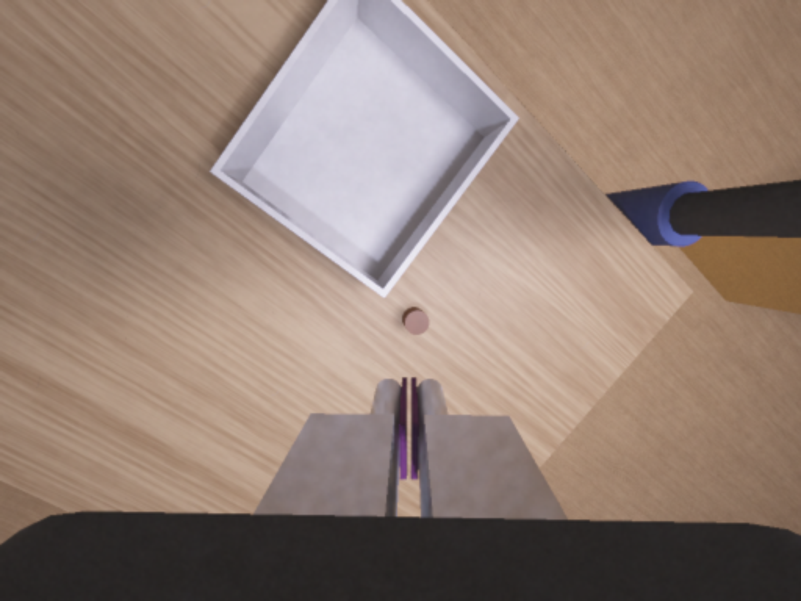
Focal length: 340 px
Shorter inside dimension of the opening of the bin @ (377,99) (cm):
19.6
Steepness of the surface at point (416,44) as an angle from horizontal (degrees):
90
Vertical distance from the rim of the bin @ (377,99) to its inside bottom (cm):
7.3
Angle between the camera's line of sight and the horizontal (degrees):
76
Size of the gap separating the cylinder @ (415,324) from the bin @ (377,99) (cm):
4.9
